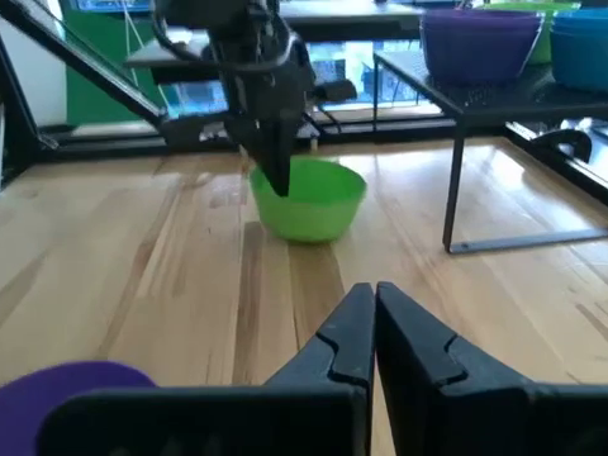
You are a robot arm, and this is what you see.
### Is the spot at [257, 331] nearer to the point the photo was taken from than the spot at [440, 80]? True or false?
True.

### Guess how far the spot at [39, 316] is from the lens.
348 mm.

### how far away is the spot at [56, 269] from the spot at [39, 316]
67 mm.

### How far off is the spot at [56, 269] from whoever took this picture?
403 mm.

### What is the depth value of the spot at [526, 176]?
512 mm.

